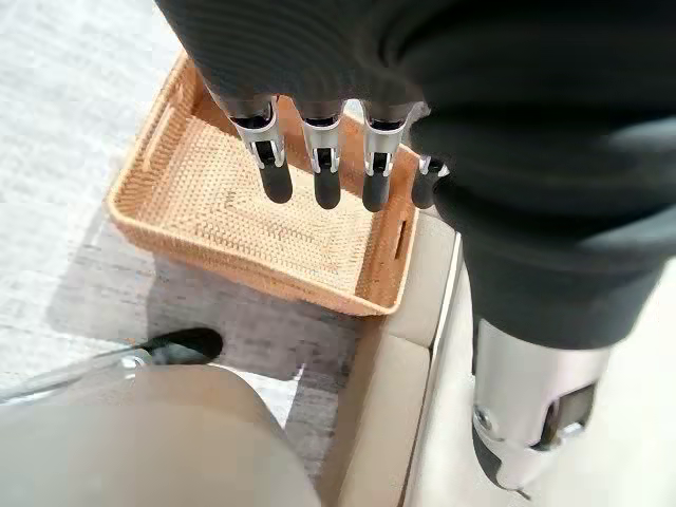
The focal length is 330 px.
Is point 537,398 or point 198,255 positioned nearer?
point 537,398

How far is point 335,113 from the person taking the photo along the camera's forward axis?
131mm

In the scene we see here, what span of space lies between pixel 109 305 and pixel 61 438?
1.537 feet

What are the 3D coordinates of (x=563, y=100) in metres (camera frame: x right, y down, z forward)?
(0.030, -0.024, 0.045)

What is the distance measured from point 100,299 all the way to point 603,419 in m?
0.672

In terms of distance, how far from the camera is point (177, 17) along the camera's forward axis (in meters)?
0.066

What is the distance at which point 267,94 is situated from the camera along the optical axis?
3.72 inches

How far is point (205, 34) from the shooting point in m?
0.069

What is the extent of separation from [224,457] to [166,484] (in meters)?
0.021

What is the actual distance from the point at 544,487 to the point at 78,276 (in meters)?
0.666

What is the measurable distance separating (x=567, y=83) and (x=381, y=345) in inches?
17.17

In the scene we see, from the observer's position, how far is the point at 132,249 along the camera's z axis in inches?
21.19

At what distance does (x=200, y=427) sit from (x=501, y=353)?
12.7cm

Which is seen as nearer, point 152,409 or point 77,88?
point 152,409

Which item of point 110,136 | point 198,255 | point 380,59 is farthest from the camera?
point 110,136

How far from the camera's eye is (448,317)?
465 millimetres

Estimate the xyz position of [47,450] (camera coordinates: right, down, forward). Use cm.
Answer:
(-10.8, 6.5, 11.8)

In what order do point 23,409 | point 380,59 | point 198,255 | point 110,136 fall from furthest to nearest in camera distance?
point 110,136 → point 198,255 → point 23,409 → point 380,59

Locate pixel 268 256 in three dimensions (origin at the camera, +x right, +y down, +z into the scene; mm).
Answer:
(-117, -26, 504)

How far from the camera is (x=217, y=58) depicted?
0.077 metres

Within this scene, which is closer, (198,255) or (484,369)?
(484,369)

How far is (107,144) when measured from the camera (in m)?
0.553

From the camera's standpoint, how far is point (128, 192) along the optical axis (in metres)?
0.378
